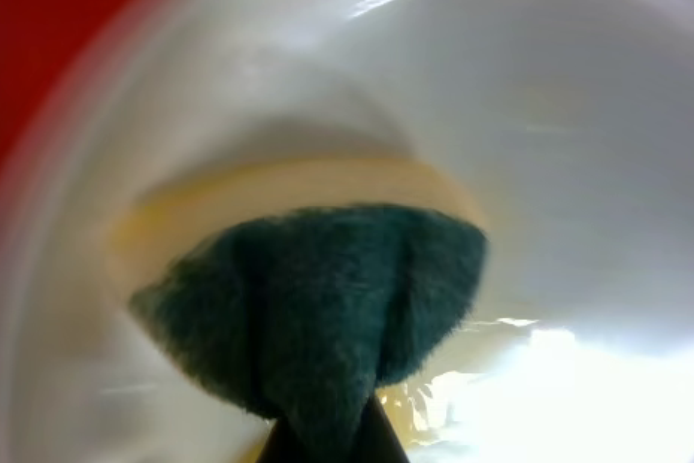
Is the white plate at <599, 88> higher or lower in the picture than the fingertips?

In the picture, the white plate at <599, 88> appears higher than the fingertips.

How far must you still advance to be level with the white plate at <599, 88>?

3 centimeters in the pointing direction.

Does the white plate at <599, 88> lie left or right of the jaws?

I'd say right.

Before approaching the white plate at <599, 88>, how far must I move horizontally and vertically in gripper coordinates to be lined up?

The gripper should go 5 centimeters right and 6 centimeters up.

